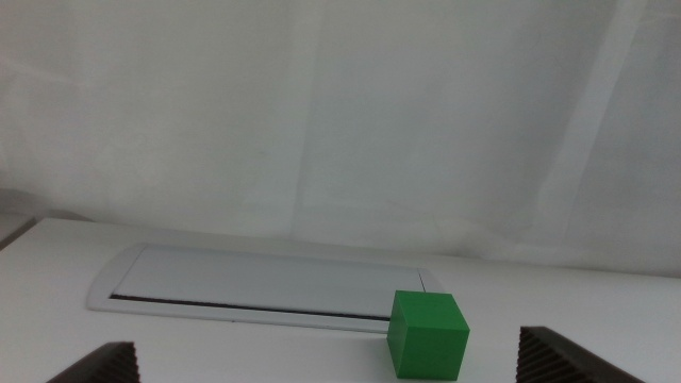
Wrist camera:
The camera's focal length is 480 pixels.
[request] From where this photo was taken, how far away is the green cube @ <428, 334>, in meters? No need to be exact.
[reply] 0.35 meters.
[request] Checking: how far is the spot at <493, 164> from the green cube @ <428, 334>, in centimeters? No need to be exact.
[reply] 27 centimeters.
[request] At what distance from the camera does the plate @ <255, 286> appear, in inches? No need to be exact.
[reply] 18 inches.
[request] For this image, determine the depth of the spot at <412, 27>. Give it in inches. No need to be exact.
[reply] 19 inches.
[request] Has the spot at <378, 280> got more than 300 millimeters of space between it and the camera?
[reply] Yes.
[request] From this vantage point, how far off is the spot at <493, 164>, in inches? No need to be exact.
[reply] 22 inches.
